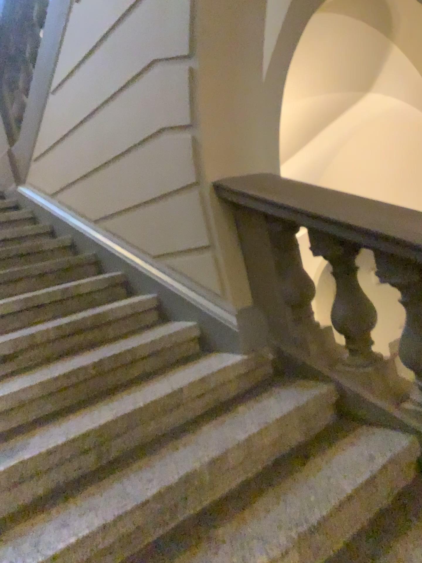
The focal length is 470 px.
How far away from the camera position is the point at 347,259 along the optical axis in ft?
6.12

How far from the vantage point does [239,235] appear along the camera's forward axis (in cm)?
222

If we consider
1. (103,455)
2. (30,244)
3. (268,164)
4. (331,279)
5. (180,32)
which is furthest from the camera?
(30,244)

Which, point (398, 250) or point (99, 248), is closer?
point (398, 250)

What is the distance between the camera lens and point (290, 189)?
2070 millimetres

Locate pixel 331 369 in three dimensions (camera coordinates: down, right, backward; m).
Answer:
(0.39, 0.51, -1.96)

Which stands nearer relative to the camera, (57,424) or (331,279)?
(57,424)

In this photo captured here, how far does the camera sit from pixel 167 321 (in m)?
2.58

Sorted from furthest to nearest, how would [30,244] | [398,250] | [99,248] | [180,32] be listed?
[30,244], [99,248], [180,32], [398,250]

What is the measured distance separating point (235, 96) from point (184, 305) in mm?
1047

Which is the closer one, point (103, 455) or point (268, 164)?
point (103, 455)

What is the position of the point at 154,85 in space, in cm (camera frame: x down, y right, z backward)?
(-93, -27, -230)

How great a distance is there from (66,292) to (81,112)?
3.80ft

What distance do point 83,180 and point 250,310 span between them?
1599 mm

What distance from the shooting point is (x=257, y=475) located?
1661 millimetres

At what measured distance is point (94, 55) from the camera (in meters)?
2.67

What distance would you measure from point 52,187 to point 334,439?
108 inches

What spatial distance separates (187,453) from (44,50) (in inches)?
112

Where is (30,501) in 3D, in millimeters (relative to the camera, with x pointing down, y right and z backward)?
(716, -568, -1493)

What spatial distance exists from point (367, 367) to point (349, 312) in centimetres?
24

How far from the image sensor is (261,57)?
7.33 ft

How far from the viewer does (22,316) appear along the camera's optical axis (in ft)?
8.10

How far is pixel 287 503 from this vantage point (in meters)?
1.45
